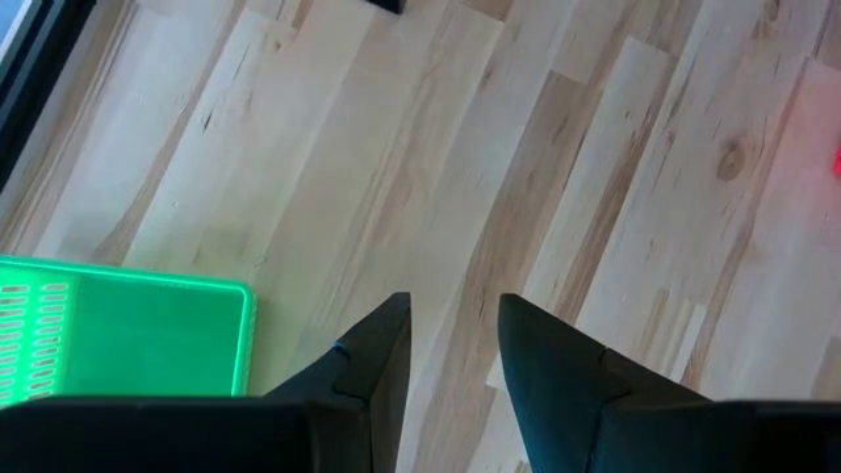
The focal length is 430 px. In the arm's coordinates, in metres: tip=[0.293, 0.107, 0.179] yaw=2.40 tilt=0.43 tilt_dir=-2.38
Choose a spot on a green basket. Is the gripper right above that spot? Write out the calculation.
Green basket: at (114, 333)
Where the gripper would land: (430, 289)
Error right in the picture ≈ -0.219 m
Error up in the picture ≈ -0.030 m
Picture right, in the arm's axes = (cos(yaw), sin(yaw)) = (cos(2.40), sin(2.40)) = (-0.737, 0.675)
Picture up, in the arm's axes = (-sin(yaw), cos(yaw)) = (-0.675, -0.737)
Move = error right · picture right + error up · picture up = -0.219 · (-0.737, 0.675) + (-0.030) · (-0.675, -0.737) = (0.182, -0.126) m
Target = tip + move = (0.293, 0.107) + (0.182, -0.126) = (0.475, -0.019) m
Distance to move = √(0.182² + (-0.126)²) = 0.221 m
Lined up (within 0.02 m)? 0.221 ≥ 0.02, so no
